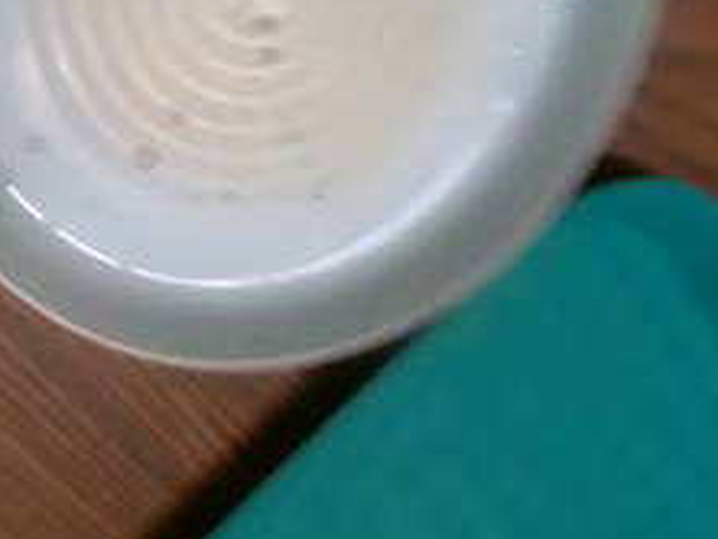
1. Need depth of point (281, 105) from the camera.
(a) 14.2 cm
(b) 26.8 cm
b
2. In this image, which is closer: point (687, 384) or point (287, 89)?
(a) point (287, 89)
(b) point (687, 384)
a
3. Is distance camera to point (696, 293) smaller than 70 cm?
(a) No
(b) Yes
b
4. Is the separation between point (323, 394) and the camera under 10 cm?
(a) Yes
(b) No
b
